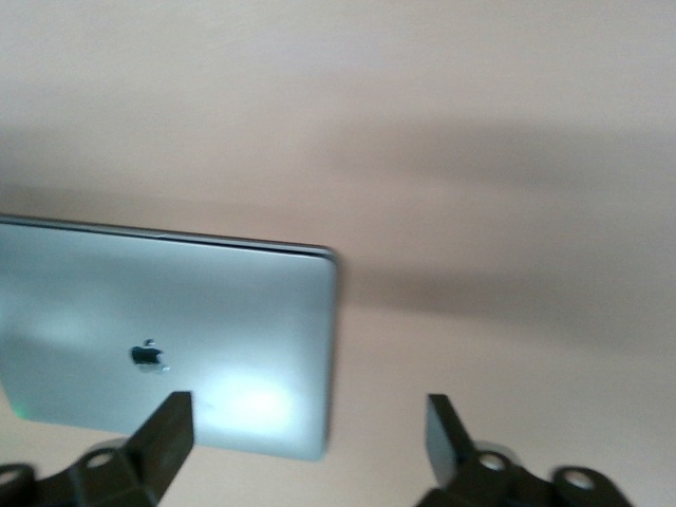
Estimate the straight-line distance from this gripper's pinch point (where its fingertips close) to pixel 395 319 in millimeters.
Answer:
154

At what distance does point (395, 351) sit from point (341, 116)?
18.0cm

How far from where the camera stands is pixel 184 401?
0.465ft

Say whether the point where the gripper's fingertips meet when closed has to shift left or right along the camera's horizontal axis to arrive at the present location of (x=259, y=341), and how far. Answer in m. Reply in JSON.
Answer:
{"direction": "left", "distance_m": 0.053}

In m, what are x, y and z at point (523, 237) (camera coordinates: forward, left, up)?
(0.273, -0.122, 0.012)

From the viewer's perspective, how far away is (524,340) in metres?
0.305

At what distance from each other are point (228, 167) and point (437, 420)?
21.1 centimetres

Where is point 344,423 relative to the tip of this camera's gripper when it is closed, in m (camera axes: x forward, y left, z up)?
(0.193, -0.014, -0.087)

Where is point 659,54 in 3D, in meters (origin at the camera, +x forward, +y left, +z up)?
(0.223, -0.175, 0.110)

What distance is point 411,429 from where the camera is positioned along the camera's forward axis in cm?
35.2

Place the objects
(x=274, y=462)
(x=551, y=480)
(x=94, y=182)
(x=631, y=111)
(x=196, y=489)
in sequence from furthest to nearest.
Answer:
(x=196, y=489), (x=274, y=462), (x=94, y=182), (x=631, y=111), (x=551, y=480)

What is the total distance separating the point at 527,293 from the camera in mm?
289

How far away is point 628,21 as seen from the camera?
0.715ft

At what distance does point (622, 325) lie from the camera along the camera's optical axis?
292 millimetres

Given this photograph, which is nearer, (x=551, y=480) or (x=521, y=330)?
(x=551, y=480)

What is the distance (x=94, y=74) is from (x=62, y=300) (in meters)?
0.178

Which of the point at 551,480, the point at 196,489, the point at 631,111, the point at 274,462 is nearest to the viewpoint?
the point at 551,480

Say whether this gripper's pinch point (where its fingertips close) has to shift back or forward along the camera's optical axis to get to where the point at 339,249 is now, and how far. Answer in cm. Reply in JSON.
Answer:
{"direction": "forward", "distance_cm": 12.6}

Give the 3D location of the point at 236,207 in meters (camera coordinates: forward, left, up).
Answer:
(0.285, 0.073, 0.033)

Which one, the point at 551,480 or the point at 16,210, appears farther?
the point at 16,210

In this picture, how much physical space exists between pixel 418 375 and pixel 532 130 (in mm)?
198

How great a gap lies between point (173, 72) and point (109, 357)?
23.8cm

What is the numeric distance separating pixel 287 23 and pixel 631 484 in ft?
1.486

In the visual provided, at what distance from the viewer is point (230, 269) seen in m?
0.296

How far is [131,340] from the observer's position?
332 mm

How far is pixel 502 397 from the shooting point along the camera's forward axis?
328 mm

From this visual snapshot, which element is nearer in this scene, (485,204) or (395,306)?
(485,204)
